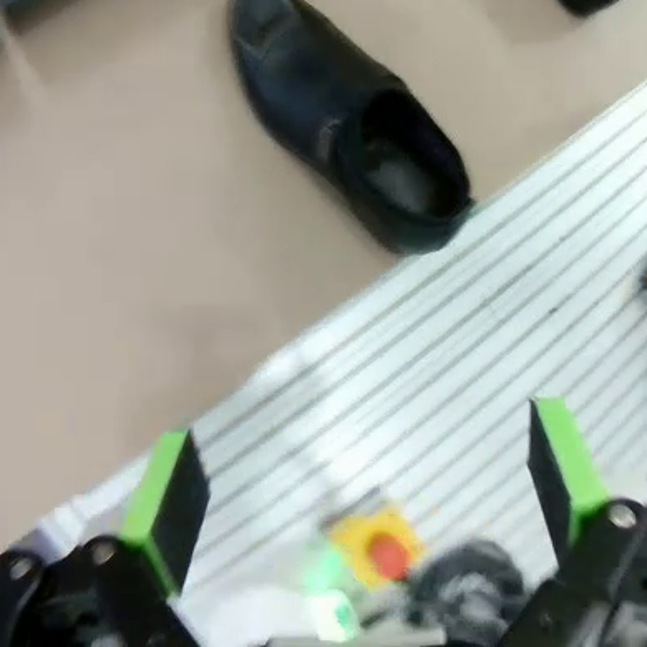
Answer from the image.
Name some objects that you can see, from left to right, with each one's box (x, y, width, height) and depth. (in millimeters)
- yellow object: [327, 504, 98, 85]; 550 mm
- coiled black cable: [406, 539, 123, 108]; 607 mm

